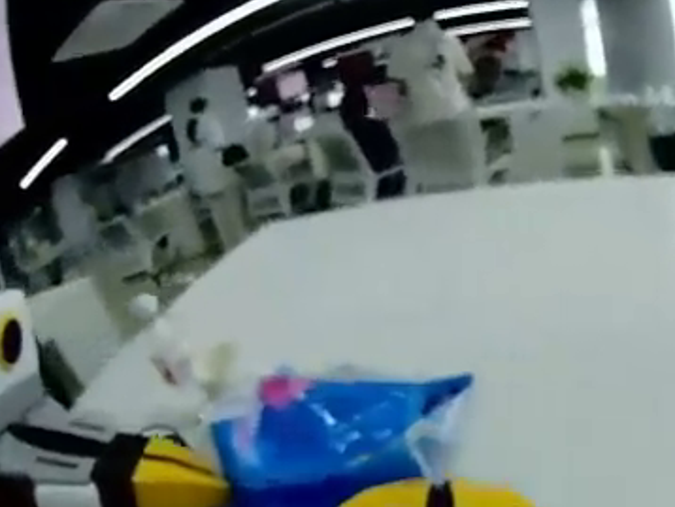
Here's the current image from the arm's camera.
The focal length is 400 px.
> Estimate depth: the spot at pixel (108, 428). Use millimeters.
542
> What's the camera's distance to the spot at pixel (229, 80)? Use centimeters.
504.1
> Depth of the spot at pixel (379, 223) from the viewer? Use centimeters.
98.6
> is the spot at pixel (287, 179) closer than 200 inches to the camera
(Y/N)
Y.
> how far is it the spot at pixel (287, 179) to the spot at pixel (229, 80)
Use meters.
2.676
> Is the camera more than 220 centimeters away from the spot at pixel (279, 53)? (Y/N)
Y.
